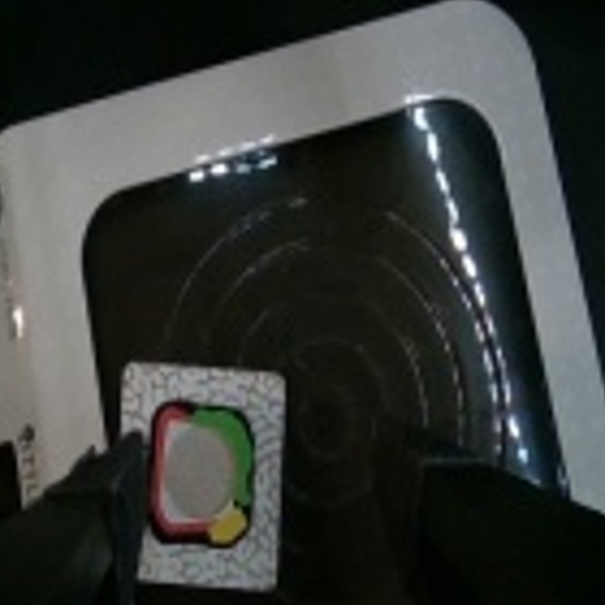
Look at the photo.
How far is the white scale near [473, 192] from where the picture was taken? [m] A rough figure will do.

0.19

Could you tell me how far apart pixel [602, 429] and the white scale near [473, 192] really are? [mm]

55

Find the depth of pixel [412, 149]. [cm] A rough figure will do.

19

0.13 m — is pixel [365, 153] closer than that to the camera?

no

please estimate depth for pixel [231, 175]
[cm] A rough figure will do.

18

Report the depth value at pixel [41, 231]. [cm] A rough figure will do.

17

